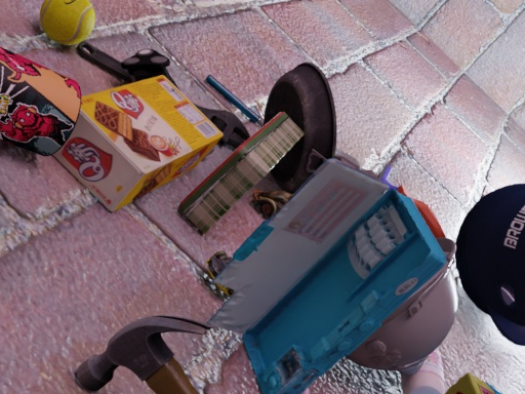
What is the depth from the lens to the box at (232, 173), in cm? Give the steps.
Opposite edges: (188, 222), (293, 121)
True span across the line of sight ≈ 17.4 cm
Span in pixels = √((293 - 188)² + (222 - 121)²) = 146 px
Focal length ≈ 940 px
Distance = focal length · true span / span in pixels = 940 · 17.4 / 146 = 112.0 cm
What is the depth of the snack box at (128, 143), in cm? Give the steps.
Opposite edges: (179, 89), (84, 186)
True span across the line of sight ≈ 15.2 cm
Span in pixels = √((179 - 84)² + (186 - 89)²) = 136 px
Distance = focal length · true span / span in pixels = 940 · 15.2 / 136 = 105.1 cm
